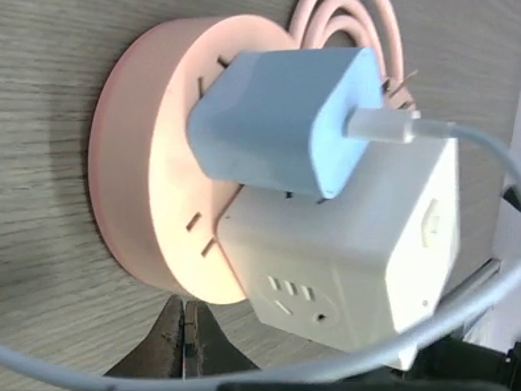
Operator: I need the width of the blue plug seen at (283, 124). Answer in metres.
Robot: around 0.04m
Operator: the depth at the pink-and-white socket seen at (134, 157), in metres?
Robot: around 0.15m
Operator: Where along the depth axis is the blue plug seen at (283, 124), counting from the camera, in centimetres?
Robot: around 13cm
